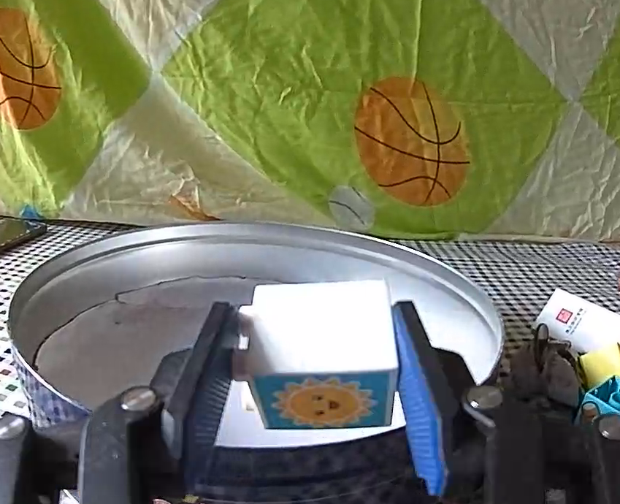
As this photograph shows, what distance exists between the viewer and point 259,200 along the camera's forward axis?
55.6 centimetres

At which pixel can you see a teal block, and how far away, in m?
(615, 401), 0.184 m

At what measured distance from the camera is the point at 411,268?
31.6 cm

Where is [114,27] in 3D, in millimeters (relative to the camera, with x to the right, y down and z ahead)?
(-242, -268, 457)

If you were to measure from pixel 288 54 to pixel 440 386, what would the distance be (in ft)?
1.53

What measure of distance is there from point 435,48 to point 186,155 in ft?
1.09

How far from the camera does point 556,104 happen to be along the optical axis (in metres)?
0.51

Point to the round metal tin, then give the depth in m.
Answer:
(90, 277), 0.293 m

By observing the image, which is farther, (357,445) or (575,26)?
(575,26)

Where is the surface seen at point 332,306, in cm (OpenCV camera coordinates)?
(0.6, 1.5, 11.9)

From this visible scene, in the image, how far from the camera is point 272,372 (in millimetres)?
111

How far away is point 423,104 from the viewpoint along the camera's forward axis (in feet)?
1.66

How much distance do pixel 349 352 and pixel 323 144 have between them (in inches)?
17.04

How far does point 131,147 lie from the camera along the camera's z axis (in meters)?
0.51

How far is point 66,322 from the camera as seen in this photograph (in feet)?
0.87

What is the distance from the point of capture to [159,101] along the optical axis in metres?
0.50

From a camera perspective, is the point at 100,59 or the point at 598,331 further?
the point at 100,59

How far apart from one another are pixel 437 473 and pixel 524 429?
18 mm

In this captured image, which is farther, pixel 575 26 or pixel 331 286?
pixel 575 26
